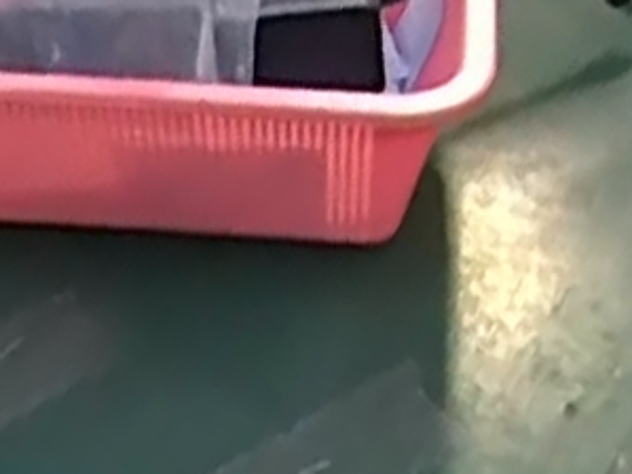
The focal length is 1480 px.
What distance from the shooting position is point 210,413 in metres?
0.488

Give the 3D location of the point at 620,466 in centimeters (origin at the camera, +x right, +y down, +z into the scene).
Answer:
(9.6, 7.3, 46.8)

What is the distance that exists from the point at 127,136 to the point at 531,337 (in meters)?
0.157

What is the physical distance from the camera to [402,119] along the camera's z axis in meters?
0.496

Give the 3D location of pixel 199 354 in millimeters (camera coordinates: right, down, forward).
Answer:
(-40, 40, 504)

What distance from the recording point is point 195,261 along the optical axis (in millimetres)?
545

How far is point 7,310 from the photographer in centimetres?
51.9

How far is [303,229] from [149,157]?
6.6cm

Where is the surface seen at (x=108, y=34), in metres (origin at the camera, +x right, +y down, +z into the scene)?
(-0.073, -0.071, 0.524)

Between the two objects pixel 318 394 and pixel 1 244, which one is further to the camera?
pixel 1 244

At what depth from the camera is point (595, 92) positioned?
2.167ft

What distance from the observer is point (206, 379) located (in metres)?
0.497

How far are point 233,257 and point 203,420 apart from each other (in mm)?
84

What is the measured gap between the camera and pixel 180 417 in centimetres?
48.5

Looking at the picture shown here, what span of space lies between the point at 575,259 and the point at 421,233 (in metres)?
0.063

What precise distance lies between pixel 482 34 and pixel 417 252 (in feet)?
0.313

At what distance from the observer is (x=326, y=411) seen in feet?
1.596

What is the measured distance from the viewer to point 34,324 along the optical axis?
20.16 inches

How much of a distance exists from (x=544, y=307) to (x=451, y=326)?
0.034 meters
